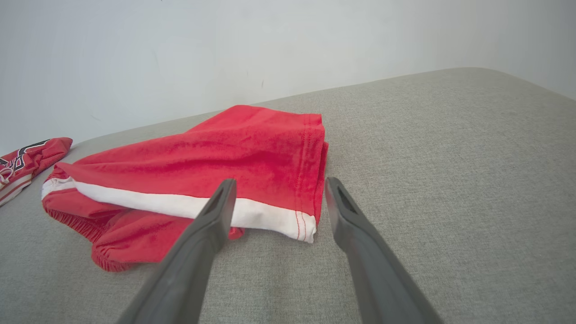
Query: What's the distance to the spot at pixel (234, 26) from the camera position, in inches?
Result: 20.9 inches
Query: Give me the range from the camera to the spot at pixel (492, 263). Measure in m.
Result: 0.142 meters
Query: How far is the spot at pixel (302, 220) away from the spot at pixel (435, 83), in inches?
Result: 13.6 inches
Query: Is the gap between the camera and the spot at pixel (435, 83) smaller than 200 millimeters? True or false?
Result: false
